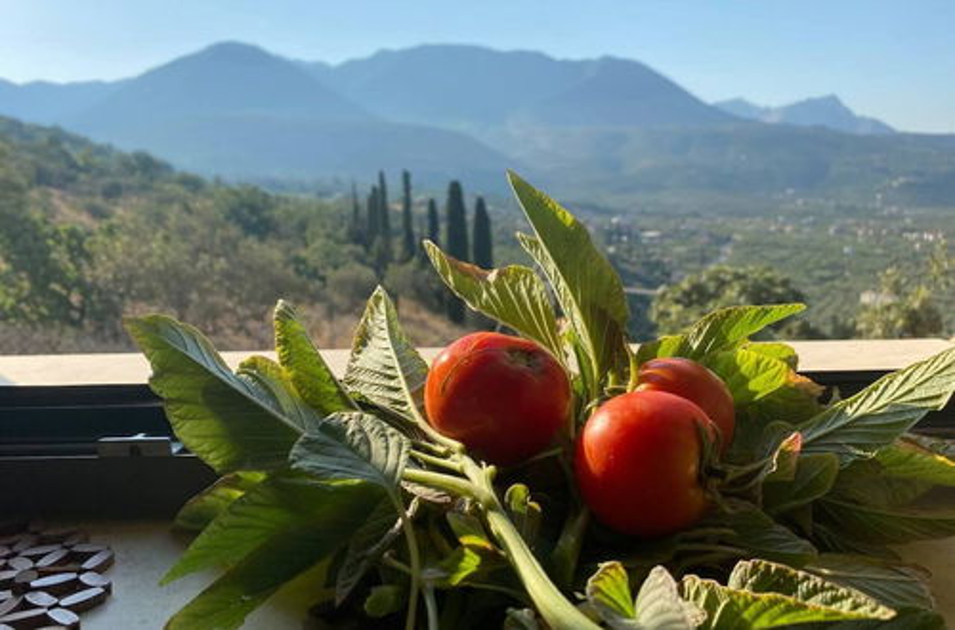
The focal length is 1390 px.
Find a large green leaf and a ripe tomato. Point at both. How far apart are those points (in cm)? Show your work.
Large green leaf: at (277, 520), depth ≈ 65.0 cm
Ripe tomato: at (642, 462), depth ≈ 61.4 cm
Difference in the image plane ≈ 16.9 cm
Depth difference = 65.0 − 61.4 = 3.6 cm
Straight-line distance = √(difference in the image plane² + depth difference²) = √(16.9² + 3.6²) = 17.3 cm
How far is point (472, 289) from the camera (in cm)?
74.8
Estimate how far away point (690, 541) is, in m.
0.632
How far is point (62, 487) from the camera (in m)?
0.846
